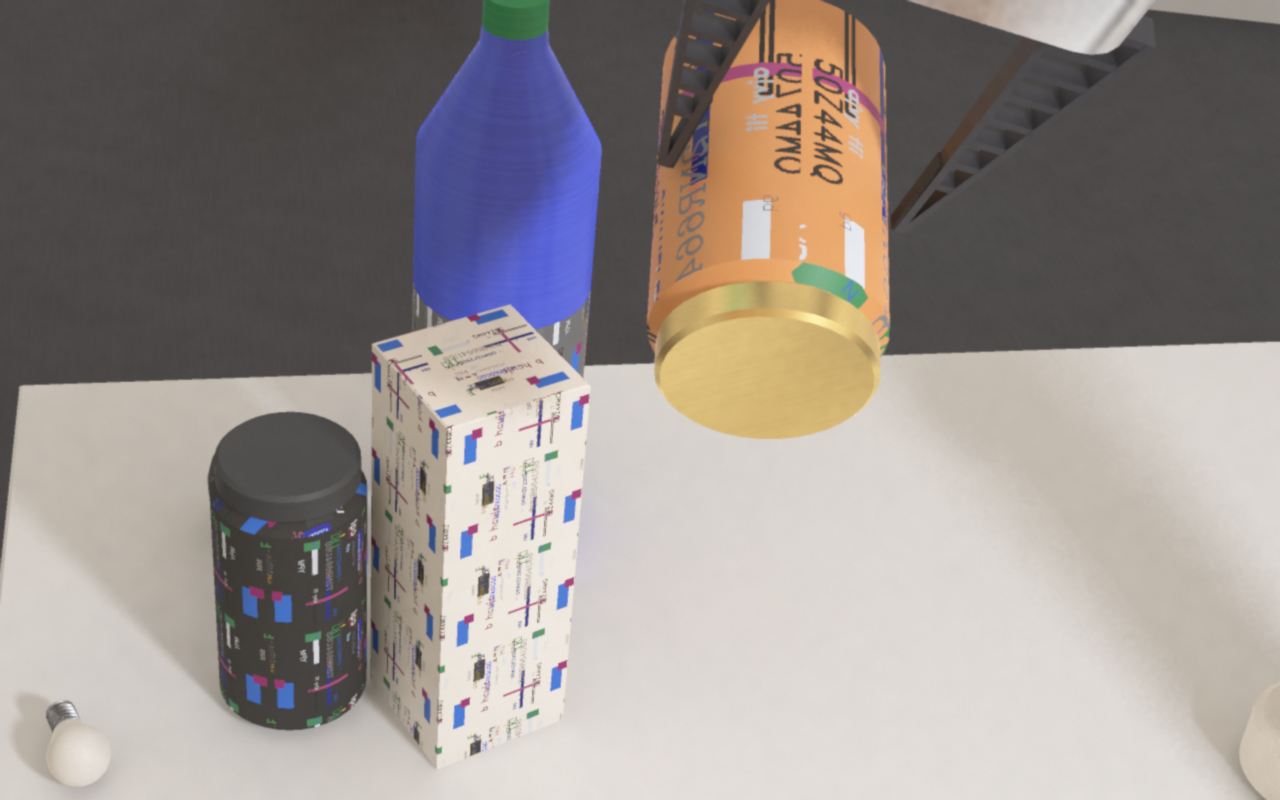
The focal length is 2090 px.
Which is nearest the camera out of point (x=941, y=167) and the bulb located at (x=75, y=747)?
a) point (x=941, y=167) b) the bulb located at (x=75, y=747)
a)
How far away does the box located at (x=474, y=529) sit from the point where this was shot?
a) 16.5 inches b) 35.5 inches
b)
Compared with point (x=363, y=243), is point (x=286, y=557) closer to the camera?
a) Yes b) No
a)
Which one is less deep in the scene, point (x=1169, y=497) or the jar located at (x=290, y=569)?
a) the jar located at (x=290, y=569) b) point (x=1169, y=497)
a)
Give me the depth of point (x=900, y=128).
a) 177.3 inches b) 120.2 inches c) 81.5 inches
b)
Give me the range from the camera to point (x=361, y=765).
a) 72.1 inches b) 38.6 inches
b)
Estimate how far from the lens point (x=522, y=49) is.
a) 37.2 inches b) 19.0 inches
a)
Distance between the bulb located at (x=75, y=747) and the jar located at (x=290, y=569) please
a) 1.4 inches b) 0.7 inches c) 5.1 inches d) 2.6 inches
c)
